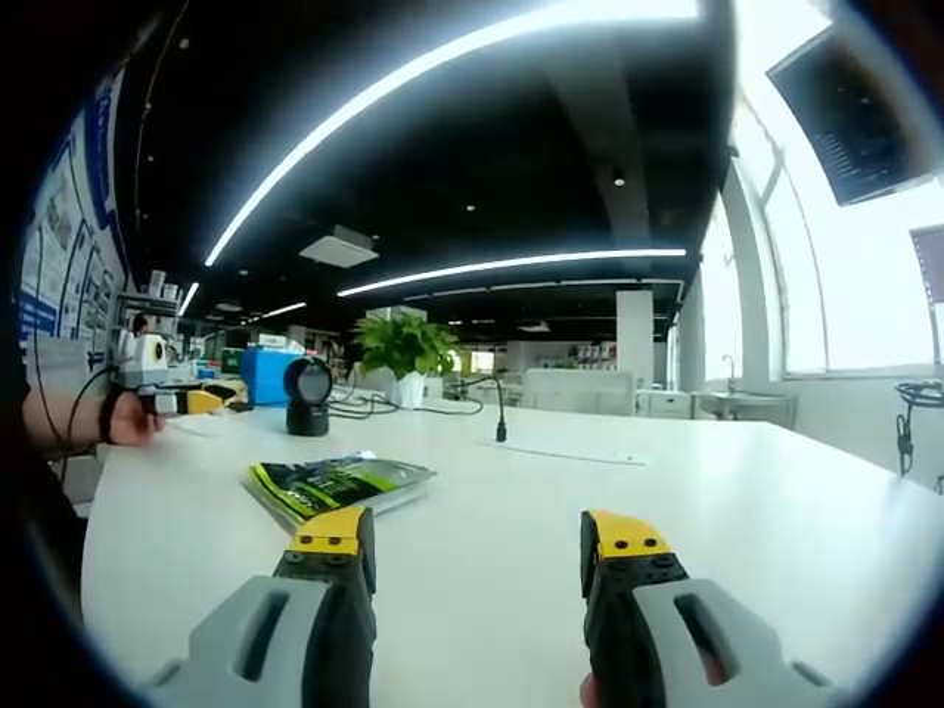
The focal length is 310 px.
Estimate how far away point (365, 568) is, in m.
0.075
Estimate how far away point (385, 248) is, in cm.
403.7
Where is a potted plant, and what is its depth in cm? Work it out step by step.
Pixel: (404, 342)
Edge pixels: (359, 343), (439, 373)
Size in pixels = sqrt((439 - 359)**2 + (373 - 343)**2) = 85 px
Actual size ~ 27.4 cm
Distance from the camera = focal length * actual size / size in pixels = 310 * 27.4 / 85 = 99.9 cm
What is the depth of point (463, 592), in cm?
14.2
